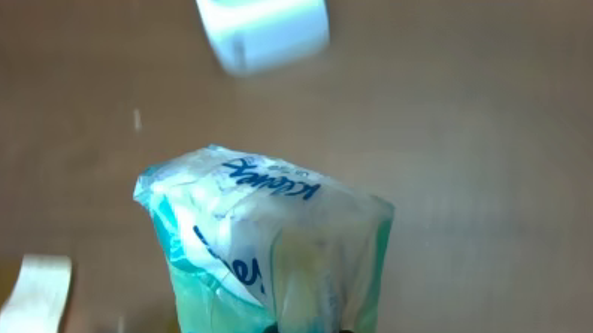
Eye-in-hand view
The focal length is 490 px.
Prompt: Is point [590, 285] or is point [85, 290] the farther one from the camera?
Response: point [85, 290]

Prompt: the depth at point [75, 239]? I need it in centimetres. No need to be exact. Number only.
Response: 39

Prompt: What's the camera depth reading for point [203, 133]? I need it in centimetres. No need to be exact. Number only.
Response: 40

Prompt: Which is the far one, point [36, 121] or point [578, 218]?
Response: point [36, 121]

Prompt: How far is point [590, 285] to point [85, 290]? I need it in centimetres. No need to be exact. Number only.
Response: 38

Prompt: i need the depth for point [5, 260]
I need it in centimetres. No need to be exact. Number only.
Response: 40

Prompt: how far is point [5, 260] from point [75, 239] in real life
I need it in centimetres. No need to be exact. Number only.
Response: 6

